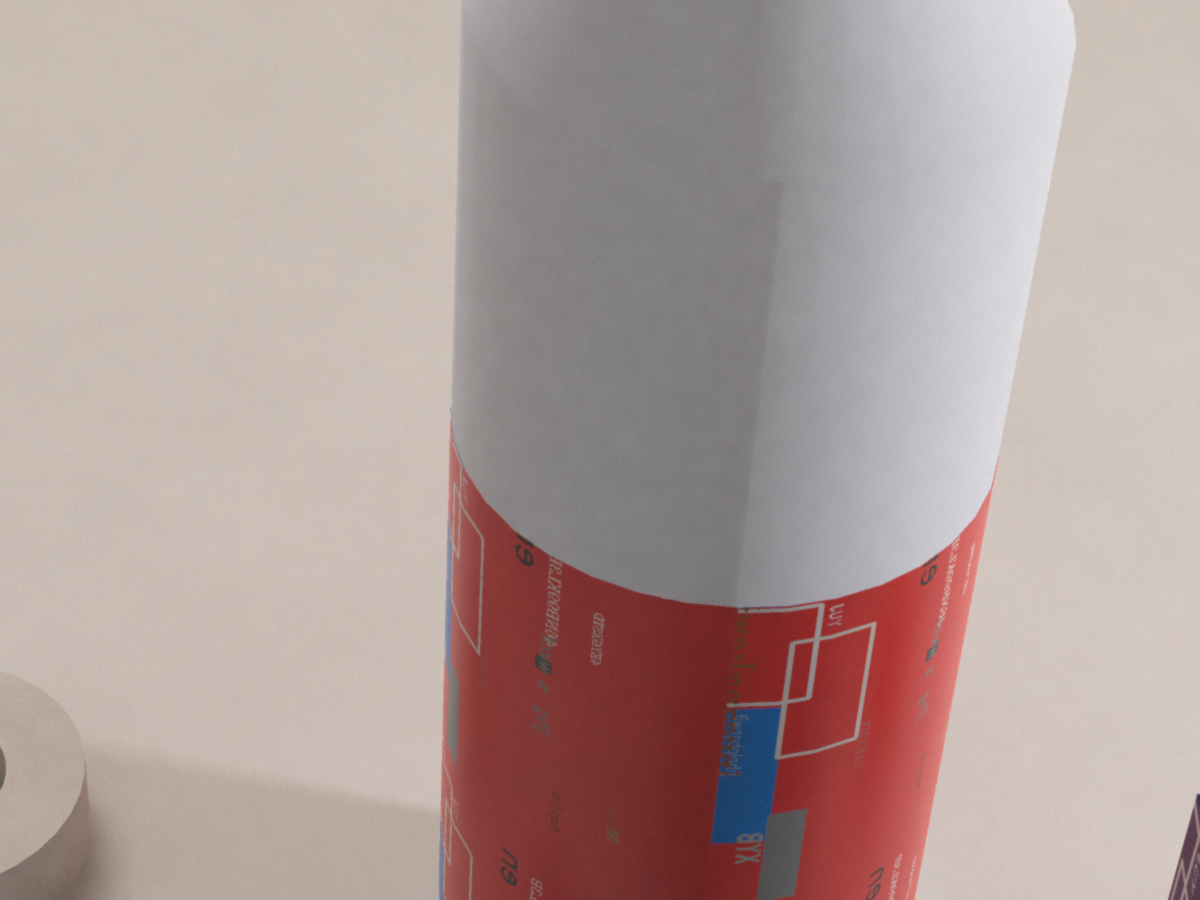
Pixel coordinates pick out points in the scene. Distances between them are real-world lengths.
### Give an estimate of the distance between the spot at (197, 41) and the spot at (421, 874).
My estimate is 12.5 inches.

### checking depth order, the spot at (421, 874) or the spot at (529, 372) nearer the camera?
Should be the spot at (529, 372).

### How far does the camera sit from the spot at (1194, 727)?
Somewhere near 24.9 inches.

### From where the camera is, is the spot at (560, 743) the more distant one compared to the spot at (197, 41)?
No

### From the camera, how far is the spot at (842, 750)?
Somewhere near 17.9 inches.

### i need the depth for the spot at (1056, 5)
Roughly 15.8 inches.

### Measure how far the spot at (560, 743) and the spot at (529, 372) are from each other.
It comes to 2.8 inches.

